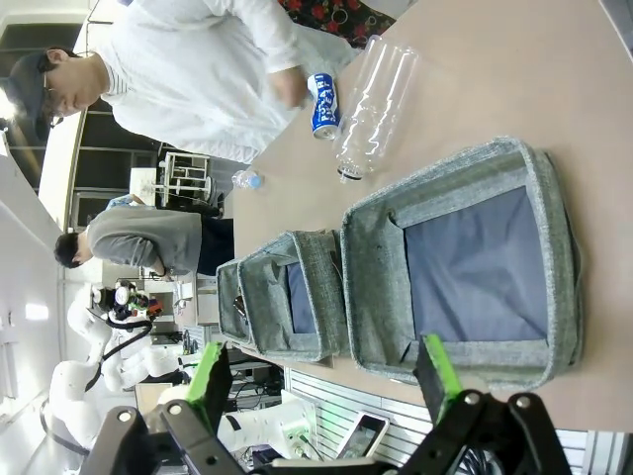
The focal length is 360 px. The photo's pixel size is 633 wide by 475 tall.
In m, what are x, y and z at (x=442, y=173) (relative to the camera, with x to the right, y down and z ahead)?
(0.132, -0.073, 0.350)

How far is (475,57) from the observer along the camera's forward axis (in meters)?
0.378

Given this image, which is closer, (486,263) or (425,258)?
(486,263)

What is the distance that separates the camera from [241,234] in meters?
1.165

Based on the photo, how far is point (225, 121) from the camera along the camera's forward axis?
87.8 cm

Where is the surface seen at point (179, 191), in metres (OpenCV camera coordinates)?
(-1.941, -0.739, 4.756)

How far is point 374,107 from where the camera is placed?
0.558 m

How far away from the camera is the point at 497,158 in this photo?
30.4cm

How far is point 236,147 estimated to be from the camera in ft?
3.326

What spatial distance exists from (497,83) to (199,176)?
5.048 metres

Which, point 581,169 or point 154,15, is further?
point 154,15

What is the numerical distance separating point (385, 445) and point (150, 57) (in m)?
1.049

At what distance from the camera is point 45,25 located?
3.404 metres

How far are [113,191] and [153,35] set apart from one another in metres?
5.559

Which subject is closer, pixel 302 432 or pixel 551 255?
pixel 551 255

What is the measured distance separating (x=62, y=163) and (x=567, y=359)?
20.769ft

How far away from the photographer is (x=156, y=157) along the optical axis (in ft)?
18.317

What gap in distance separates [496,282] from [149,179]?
4927 millimetres

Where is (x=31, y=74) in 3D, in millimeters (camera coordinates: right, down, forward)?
(-654, -387, 554)

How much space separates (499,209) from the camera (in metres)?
0.355

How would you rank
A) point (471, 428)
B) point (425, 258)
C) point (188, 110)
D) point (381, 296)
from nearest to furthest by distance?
point (471, 428) → point (425, 258) → point (381, 296) → point (188, 110)

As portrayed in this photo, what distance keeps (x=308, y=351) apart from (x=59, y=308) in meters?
5.695

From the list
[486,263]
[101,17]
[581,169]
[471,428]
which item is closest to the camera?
[471,428]
